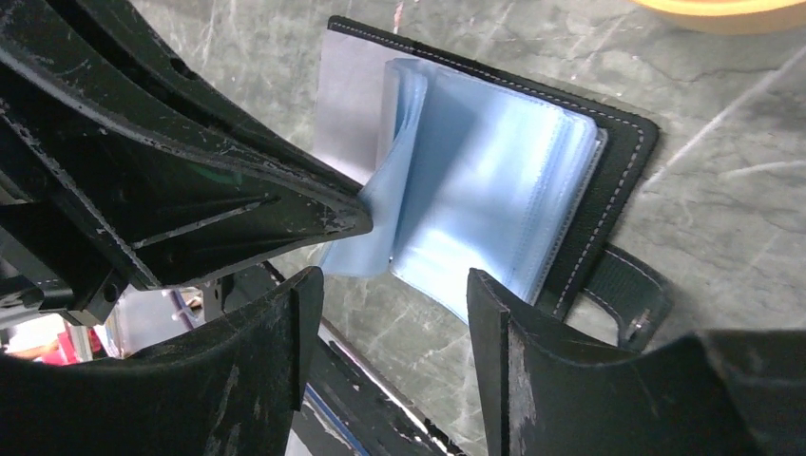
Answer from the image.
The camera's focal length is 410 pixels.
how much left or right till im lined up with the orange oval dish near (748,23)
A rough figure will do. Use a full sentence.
The lateral move that lines the hand up with the orange oval dish near (748,23) is 3 inches right.
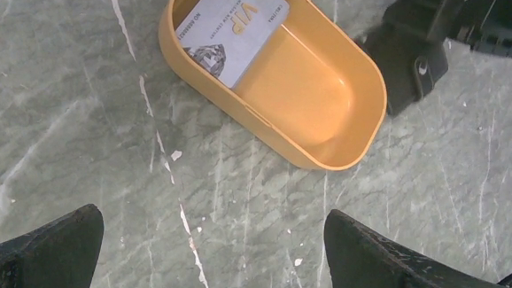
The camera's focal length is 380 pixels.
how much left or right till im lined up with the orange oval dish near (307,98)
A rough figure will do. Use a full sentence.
The lateral move that lines the hand up with the orange oval dish near (307,98) is 3 inches right.
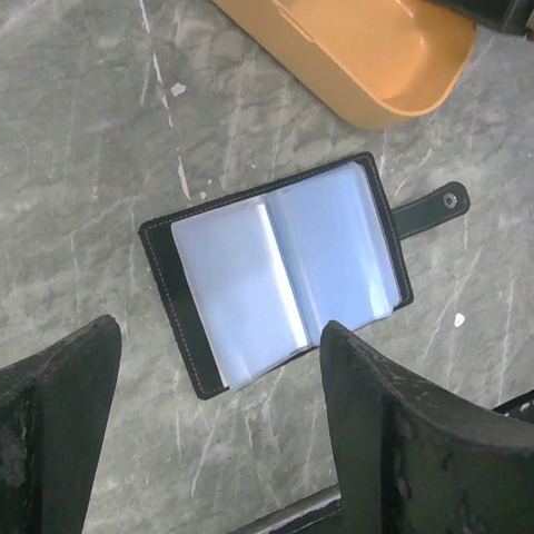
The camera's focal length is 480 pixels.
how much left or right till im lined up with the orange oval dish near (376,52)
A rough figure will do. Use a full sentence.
The lateral move that lines the hand up with the orange oval dish near (376,52) is 4 inches right.
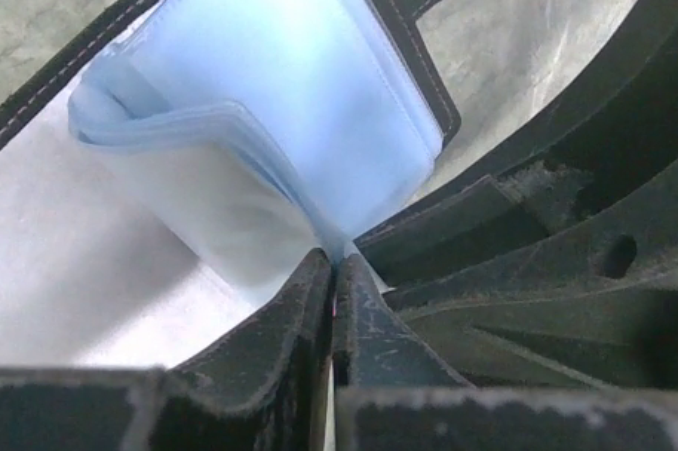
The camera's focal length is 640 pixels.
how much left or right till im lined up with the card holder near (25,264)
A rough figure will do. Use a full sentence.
The lateral move that lines the hand up with the card holder near (25,264) is 3 inches left.
